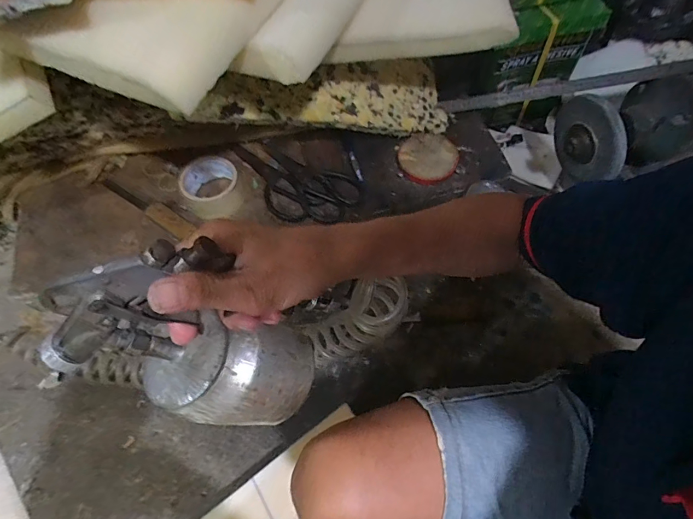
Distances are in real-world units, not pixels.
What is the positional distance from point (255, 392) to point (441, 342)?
0.491 m

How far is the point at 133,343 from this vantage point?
11.60 inches

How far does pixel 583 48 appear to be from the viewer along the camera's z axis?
80.7 centimetres

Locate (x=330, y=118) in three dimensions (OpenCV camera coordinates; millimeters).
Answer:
(-23, -220, 639)

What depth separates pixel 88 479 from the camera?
701 millimetres

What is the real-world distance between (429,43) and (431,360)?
52.6cm

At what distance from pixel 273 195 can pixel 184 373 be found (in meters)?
0.424

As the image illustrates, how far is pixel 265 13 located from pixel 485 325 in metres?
0.619

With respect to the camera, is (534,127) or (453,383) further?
(534,127)

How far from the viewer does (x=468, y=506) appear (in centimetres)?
34.6

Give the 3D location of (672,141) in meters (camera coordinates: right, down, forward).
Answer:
(0.612, -0.223, 0.705)

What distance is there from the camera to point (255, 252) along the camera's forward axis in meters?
0.264

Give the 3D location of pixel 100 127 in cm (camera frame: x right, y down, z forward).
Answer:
(-37.6, -20.4, 67.1)

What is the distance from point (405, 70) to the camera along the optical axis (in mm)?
714

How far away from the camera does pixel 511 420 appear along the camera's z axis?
1.277 feet

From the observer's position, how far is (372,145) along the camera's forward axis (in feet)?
2.446

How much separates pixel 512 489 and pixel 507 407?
0.074 metres

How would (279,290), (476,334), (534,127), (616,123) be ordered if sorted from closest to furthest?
(279,290), (616,123), (476,334), (534,127)

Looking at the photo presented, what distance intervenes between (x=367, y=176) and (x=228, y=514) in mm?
553

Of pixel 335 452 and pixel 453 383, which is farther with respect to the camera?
pixel 453 383

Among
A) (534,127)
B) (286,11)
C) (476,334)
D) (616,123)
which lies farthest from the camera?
(534,127)

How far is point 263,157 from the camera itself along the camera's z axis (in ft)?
2.407
